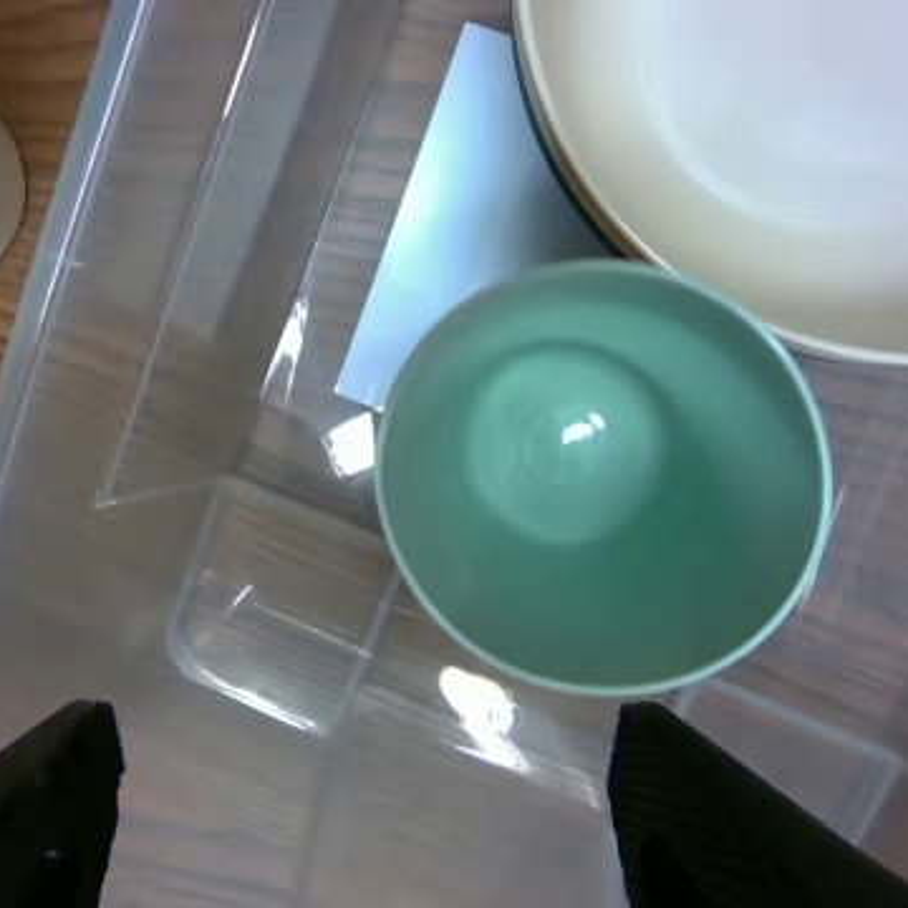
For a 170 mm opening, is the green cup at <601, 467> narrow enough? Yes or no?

yes

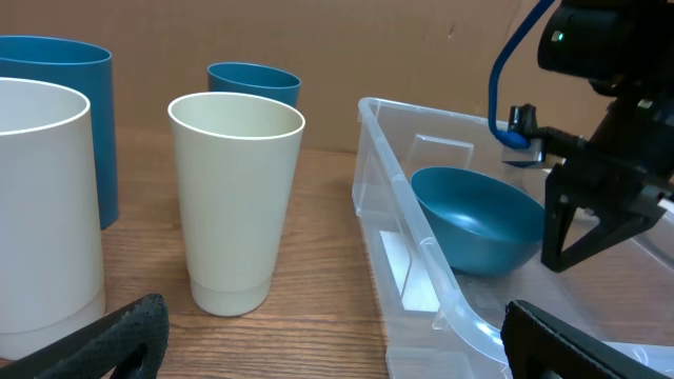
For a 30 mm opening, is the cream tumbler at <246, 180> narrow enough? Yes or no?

no

